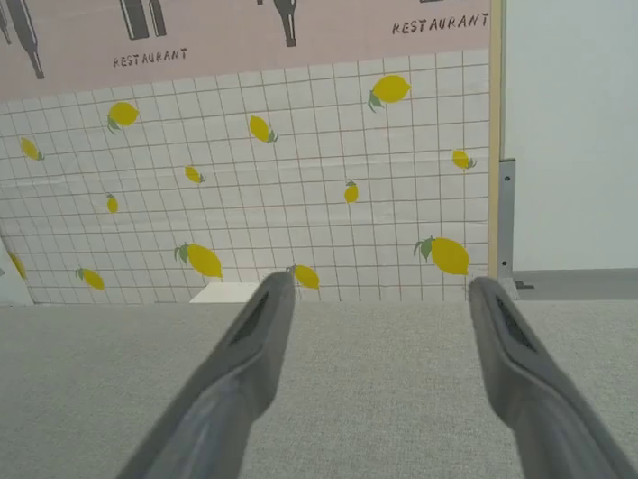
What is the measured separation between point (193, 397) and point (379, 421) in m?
0.254

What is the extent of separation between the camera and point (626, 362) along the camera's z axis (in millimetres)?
322

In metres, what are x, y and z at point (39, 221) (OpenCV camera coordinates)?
(-0.714, -0.046, 1.210)

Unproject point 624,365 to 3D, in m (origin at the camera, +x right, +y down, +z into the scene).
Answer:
(0.236, 0.098, 0.318)

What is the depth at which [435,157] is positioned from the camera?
87.7cm

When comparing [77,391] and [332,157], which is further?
[332,157]

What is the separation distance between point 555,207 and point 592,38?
37.6cm

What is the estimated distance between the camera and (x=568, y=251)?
3.464 feet

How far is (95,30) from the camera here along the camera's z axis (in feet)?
3.187

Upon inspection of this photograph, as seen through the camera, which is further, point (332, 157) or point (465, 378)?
point (332, 157)

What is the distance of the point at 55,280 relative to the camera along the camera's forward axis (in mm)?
1277

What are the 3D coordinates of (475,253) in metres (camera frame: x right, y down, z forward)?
(0.335, 0.029, 0.924)

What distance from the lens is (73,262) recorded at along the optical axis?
123.6 centimetres

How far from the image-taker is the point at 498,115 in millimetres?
818

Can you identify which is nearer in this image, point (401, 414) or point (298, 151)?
point (401, 414)

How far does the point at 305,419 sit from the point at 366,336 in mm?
117

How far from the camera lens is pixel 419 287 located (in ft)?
3.247

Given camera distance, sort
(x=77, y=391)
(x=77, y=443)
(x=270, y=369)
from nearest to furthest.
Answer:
(x=270, y=369)
(x=77, y=443)
(x=77, y=391)

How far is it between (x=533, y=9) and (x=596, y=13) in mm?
131

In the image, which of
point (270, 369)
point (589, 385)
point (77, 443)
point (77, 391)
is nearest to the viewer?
point (270, 369)

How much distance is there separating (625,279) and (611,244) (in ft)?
0.340

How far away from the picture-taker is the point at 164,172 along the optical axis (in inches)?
41.65

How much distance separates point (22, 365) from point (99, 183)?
74.4 centimetres
